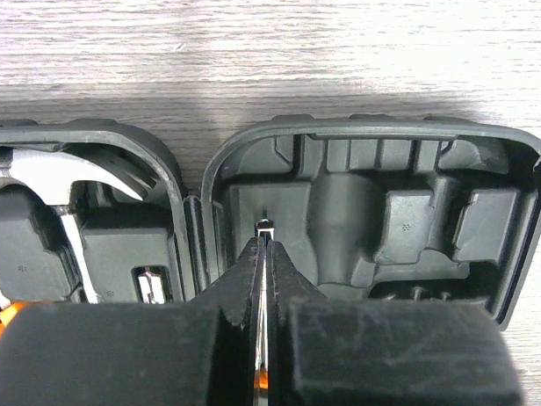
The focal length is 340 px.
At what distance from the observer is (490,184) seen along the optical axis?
0.15 metres

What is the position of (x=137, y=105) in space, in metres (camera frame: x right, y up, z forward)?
(-0.056, 0.041, 0.144)

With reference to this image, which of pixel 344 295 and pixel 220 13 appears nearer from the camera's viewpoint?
pixel 220 13

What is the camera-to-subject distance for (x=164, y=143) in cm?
15.2

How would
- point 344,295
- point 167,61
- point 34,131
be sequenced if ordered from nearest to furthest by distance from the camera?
point 34,131, point 167,61, point 344,295

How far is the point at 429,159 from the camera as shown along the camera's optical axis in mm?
149

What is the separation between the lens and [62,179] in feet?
0.43

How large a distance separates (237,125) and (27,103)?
88 millimetres

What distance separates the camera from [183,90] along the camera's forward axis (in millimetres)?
142

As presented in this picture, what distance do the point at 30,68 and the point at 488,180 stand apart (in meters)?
0.20

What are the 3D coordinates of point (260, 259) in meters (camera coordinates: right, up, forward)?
(-0.003, -0.019, 0.117)

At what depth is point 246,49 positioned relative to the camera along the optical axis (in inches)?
5.36

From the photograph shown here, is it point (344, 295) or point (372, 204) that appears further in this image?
point (344, 295)

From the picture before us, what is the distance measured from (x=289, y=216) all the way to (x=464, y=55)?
9.7cm

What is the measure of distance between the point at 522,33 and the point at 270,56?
0.330ft

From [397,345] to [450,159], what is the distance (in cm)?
14.1

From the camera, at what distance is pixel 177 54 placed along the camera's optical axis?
0.446 feet

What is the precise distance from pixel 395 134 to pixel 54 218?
0.14 metres

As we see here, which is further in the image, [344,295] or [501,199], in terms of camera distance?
[344,295]

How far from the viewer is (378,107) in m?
0.15

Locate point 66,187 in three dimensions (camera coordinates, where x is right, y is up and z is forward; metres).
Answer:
(-0.079, 0.006, 0.132)

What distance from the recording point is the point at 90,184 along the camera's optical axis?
0.15 meters

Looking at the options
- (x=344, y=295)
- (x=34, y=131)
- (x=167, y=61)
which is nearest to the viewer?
(x=34, y=131)
